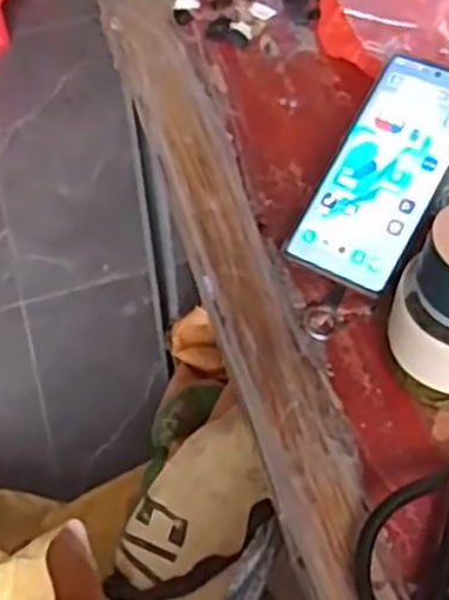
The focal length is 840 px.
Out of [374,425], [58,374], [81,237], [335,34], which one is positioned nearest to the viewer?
[374,425]

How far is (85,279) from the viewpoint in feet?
4.727

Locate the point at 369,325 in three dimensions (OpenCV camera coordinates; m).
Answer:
(0.091, 0.016, 0.526)

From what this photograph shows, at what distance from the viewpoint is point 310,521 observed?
0.432 m

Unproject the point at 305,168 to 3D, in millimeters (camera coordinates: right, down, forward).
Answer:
(59, -96, 614)

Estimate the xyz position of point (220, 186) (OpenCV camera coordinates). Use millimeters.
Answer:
(-3, -80, 589)

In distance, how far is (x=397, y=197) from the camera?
545 millimetres

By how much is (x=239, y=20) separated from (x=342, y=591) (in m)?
0.497

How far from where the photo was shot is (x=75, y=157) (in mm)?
1600

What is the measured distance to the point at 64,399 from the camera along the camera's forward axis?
1285 millimetres

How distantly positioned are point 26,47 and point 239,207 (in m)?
1.455

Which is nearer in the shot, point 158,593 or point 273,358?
point 273,358

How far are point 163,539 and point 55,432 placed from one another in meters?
0.635

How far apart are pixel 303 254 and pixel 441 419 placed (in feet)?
0.469

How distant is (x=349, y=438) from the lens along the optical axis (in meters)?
0.470

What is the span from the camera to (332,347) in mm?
516

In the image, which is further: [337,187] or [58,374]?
[58,374]

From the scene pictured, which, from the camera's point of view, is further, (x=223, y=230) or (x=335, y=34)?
(x=335, y=34)

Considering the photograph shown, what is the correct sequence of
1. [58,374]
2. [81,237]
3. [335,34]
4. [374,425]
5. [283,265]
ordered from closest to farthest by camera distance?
[374,425]
[283,265]
[335,34]
[58,374]
[81,237]

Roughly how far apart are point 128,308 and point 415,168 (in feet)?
2.967

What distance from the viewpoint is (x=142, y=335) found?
1.357 meters

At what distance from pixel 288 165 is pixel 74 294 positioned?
868 mm

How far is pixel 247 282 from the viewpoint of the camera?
0.529m
